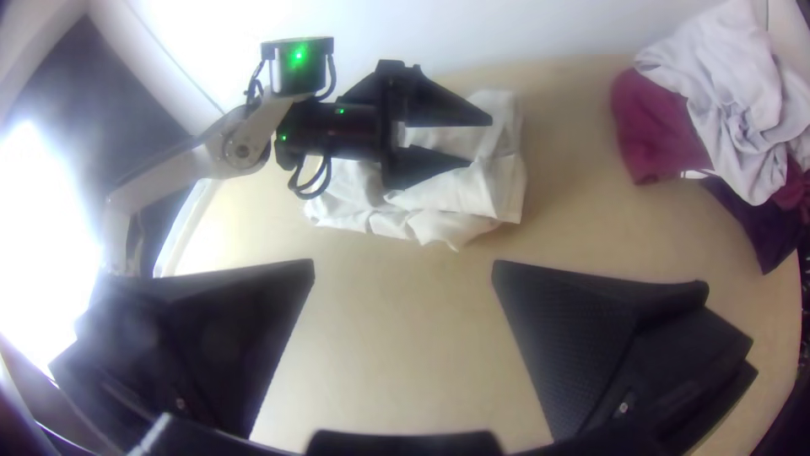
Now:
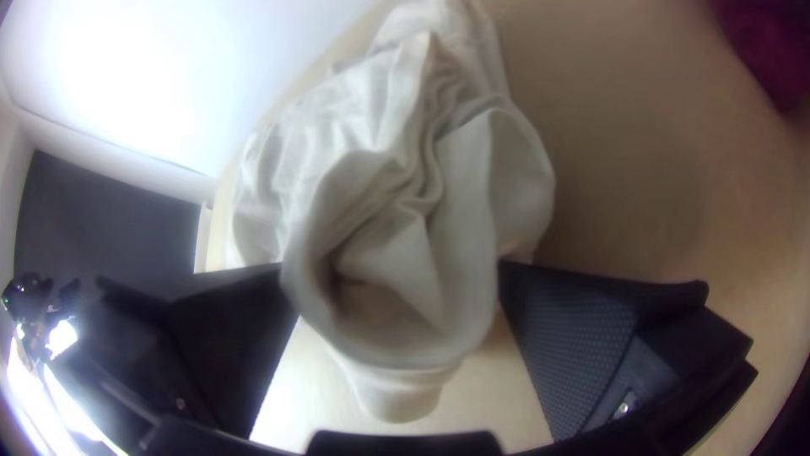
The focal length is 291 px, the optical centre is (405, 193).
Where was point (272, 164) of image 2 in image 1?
hidden
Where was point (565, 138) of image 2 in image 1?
[534, 173]
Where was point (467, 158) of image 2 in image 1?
[502, 158]
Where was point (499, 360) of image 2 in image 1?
[486, 248]
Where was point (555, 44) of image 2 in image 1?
[545, 137]
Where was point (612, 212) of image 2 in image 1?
[544, 201]
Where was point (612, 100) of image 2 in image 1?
[558, 165]
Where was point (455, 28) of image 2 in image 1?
[509, 116]
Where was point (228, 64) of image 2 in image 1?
hidden
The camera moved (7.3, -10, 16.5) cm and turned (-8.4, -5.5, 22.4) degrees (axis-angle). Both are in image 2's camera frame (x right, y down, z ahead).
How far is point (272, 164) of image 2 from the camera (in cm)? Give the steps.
Same point in image 1: hidden, so can't triangulate
Depth by eye ≈ 16.1 cm
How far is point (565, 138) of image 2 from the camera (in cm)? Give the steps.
Same point in image 1: (534, 173)
Lens distortion: too large to triangulate
Depth by eye ≈ 11.5 cm
